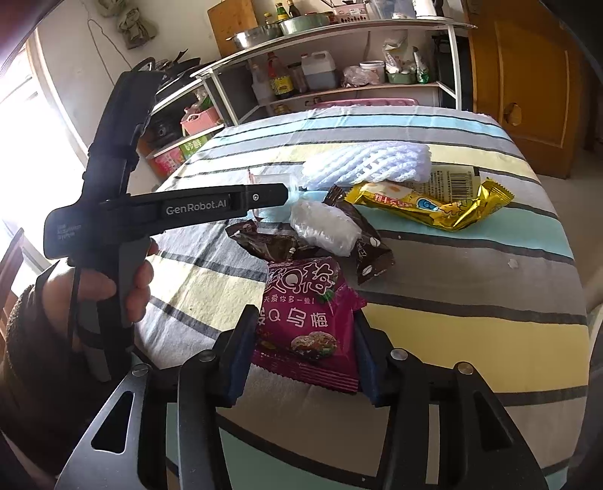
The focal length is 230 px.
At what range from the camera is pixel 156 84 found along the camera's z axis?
8.3cm

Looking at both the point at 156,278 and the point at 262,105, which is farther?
the point at 262,105

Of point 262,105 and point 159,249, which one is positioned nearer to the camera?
point 159,249

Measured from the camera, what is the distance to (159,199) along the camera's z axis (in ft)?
0.30

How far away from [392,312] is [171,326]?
0.539 ft

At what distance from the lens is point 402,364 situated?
6.9 cm

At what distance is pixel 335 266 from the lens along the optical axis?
0.386 ft

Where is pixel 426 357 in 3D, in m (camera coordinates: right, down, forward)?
(0.067, 0.054, 0.101)

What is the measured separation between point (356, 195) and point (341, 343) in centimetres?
11.6

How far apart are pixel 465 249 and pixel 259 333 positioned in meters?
0.14

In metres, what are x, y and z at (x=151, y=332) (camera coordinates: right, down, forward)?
(-0.128, 0.068, 0.163)

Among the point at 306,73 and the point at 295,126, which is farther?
the point at 306,73

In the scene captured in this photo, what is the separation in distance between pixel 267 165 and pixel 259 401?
26.0 cm

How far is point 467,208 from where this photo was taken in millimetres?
128

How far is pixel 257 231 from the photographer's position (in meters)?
0.20

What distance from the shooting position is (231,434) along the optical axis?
0.10 metres

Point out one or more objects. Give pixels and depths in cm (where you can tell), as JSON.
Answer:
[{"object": "gold wrapper", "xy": [430, 205], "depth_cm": 14.6}, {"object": "magenta plum snack packet", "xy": [307, 324], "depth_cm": 10.1}, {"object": "white foam fruit net", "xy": [368, 162]}, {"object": "crumpled clear plastic bag", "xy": [324, 226]}]

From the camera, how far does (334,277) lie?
114 mm
